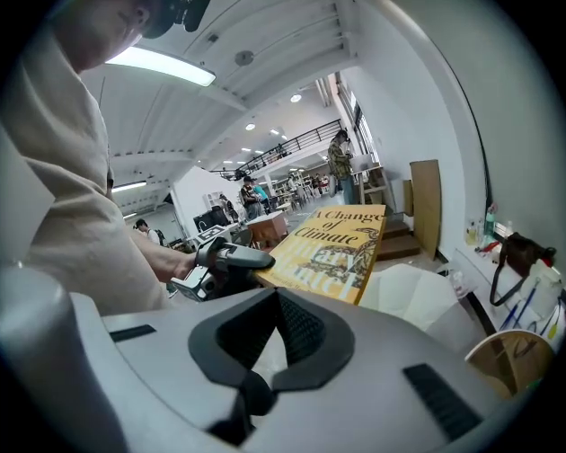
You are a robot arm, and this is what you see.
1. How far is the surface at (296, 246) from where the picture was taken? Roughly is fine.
about 24 cm
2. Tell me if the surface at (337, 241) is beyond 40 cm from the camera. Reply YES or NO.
NO
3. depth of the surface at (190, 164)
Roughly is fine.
about 302 cm
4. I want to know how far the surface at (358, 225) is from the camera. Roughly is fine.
about 24 cm
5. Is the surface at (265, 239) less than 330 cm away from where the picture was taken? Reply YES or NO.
YES
